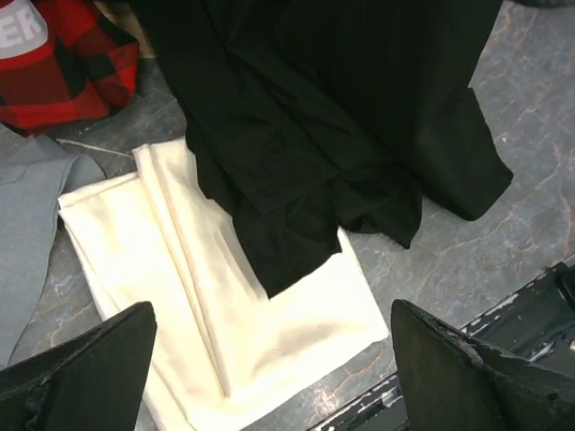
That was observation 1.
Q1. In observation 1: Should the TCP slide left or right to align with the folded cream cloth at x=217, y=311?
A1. My answer: left.

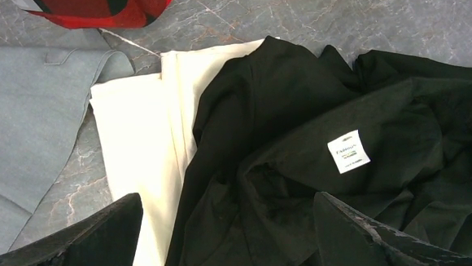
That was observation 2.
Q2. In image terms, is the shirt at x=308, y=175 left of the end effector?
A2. no

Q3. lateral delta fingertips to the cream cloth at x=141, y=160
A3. Roughly 3.4 in to the left.

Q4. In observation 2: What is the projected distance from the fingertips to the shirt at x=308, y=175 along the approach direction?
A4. Close to 3.5 in.

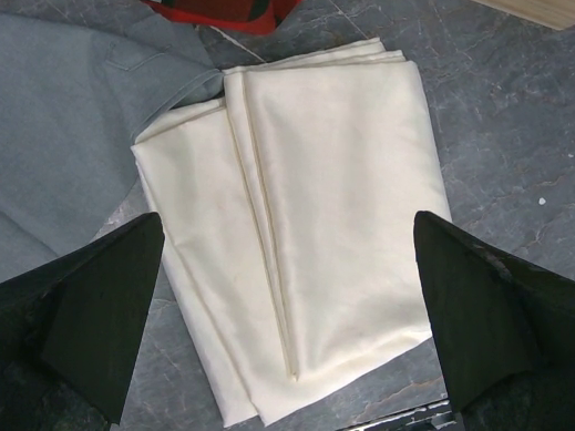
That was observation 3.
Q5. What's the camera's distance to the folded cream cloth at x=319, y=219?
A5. Around 12.7 in.

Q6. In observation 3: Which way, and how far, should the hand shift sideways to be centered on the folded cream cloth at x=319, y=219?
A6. Roughly 0.9 in to the right for the folded cream cloth at x=319, y=219.

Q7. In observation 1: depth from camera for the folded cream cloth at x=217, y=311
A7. Around 13.7 in.

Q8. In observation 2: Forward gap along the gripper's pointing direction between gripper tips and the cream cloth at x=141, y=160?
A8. 4.7 in from the fingertips.

